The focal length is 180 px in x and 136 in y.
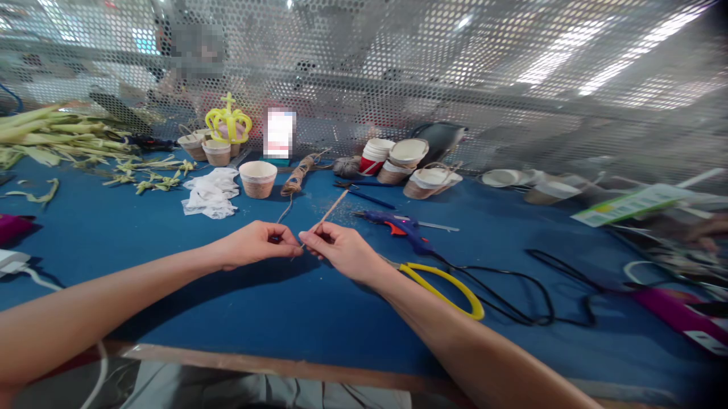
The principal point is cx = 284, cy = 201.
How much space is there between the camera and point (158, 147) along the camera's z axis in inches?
21.07

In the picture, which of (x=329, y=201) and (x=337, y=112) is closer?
(x=329, y=201)

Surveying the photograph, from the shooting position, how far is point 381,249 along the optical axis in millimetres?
306

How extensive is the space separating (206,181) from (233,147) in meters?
0.220

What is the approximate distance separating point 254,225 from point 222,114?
0.405 meters

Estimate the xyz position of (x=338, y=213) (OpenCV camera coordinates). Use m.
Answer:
(0.110, 0.032, 0.372)

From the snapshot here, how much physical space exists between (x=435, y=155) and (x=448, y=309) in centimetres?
46.7

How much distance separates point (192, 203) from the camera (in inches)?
13.88

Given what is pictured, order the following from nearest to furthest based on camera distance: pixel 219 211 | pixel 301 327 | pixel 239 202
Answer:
pixel 301 327 → pixel 219 211 → pixel 239 202

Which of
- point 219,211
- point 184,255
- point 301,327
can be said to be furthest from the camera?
point 219,211

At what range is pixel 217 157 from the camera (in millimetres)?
470

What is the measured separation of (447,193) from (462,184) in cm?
10.4

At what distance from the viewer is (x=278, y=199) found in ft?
1.307

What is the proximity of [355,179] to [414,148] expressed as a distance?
0.158 m

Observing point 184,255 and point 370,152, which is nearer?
point 184,255

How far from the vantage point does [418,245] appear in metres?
0.294

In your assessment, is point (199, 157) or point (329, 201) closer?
point (329, 201)

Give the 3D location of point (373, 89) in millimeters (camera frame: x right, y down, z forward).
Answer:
(202, -343, 414)

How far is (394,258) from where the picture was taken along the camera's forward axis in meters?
0.289

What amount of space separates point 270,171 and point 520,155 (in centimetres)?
76.5

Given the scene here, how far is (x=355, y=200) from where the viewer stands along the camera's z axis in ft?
1.373

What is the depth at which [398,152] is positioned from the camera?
0.427m

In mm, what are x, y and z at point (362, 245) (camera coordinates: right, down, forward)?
(88, 67, 206)
